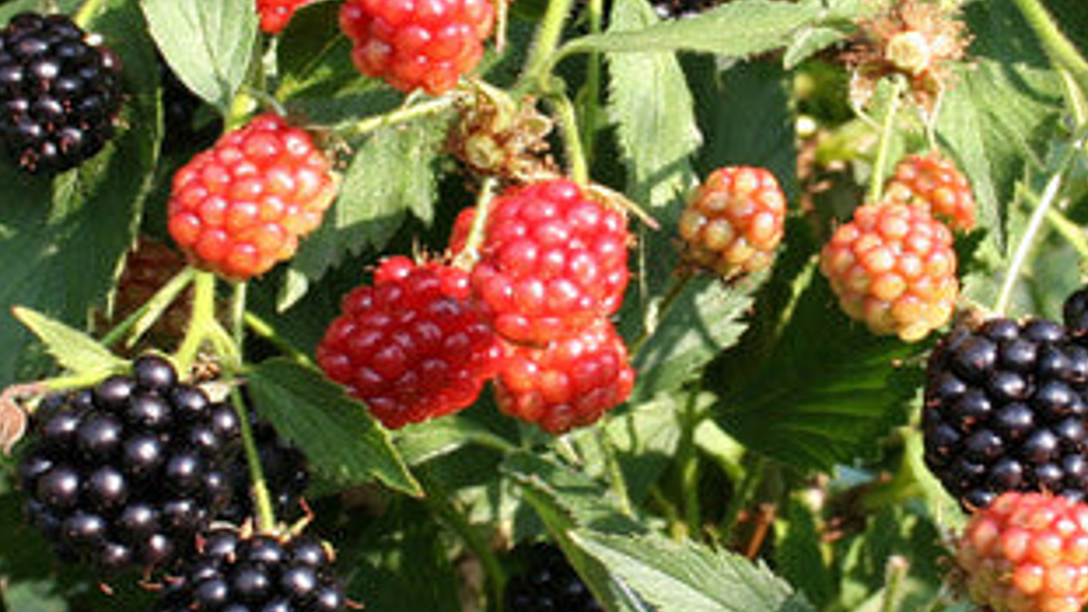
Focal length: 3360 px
Q1. Does a 4 cm opening suffice to grasp the black blackberry cluster near <145, 470> across its width? (yes/no)
A1. yes

Q2. How far away does the black blackberry cluster near <145, 470> sit from the point where this was shot?
A2. around 31.9 cm

